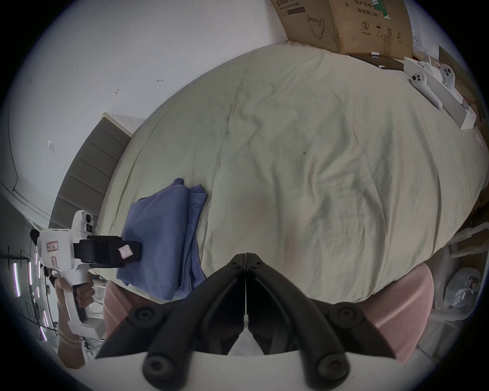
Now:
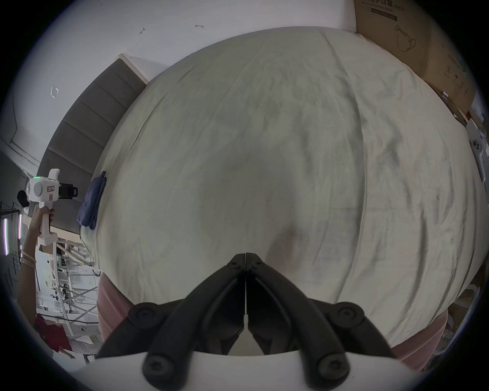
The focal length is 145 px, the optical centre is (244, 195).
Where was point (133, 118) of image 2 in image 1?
[123, 168]
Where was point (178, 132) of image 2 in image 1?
[145, 175]
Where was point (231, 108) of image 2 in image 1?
[168, 154]
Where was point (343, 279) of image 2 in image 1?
[205, 235]
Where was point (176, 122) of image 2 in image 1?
[145, 169]
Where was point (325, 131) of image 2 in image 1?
[205, 152]
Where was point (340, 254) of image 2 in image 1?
[202, 219]
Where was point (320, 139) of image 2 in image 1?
[201, 158]
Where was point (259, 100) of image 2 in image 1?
[181, 145]
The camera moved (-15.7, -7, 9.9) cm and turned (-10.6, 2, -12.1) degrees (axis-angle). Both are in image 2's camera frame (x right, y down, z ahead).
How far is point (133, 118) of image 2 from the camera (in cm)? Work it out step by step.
Same point in image 1: (123, 168)
Lens distortion: too large to triangulate
Depth ~ 41.9 cm
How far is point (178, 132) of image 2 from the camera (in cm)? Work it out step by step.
Same point in image 1: (145, 175)
Lens distortion: too large to triangulate
Depth ~ 23.5 cm
